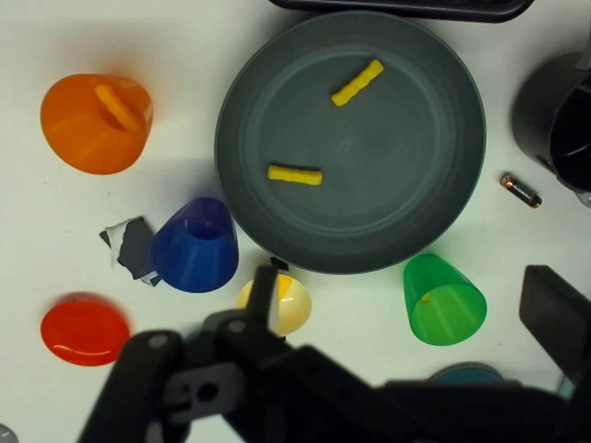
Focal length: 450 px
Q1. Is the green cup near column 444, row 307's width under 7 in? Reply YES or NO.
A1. YES

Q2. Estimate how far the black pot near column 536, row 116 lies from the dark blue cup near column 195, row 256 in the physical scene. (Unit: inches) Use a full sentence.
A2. Going straight from the dark blue cup near column 195, row 256 to the black pot near column 536, row 116 covers 13.0 in.

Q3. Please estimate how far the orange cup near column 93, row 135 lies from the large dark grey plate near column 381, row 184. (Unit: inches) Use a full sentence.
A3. The estimated distance from the large dark grey plate near column 381, row 184 to the orange cup near column 93, row 135 is 10.9 in.

